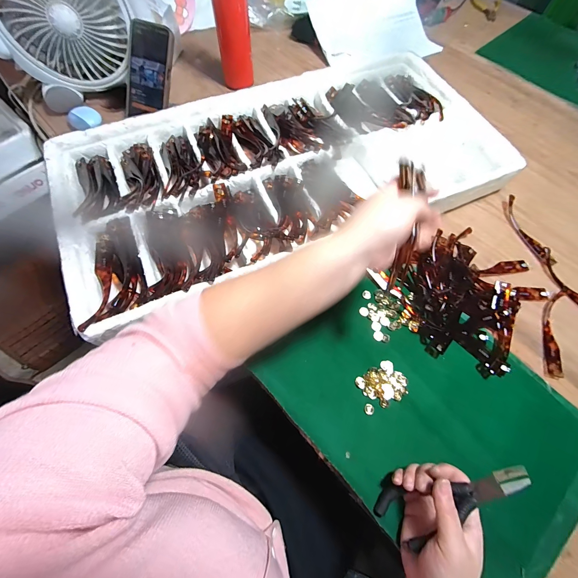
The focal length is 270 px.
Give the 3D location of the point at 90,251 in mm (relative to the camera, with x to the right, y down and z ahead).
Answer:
(-275, -53, 380)

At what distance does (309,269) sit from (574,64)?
3.195 feet

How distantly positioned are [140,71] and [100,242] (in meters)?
0.334

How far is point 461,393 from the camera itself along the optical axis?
0.370m

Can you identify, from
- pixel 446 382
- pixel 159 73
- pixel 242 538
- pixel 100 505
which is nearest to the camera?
pixel 100 505

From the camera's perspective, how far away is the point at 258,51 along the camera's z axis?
0.714 metres

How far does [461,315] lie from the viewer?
40.9 cm

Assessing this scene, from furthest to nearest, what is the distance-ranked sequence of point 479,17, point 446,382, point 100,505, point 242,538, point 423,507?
point 479,17, point 446,382, point 423,507, point 242,538, point 100,505

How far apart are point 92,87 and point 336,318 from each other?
0.654 m

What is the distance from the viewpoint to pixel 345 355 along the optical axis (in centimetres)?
38.2

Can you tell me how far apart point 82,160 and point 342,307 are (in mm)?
493

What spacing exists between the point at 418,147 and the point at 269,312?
44.5 cm

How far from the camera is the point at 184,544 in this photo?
197 mm

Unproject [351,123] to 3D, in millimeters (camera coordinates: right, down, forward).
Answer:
(115, -305, 506)

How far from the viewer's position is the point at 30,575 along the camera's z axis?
0.392ft

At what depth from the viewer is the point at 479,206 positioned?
49.9 centimetres

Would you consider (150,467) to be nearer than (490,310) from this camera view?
Yes

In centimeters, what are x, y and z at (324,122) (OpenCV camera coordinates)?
(6.5, -30.4, 50.1)

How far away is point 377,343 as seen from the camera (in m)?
0.388

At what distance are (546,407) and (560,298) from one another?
170 millimetres

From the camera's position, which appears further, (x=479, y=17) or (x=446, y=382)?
(x=479, y=17)

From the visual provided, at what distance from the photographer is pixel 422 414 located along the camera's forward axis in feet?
1.162

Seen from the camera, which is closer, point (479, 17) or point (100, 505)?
point (100, 505)
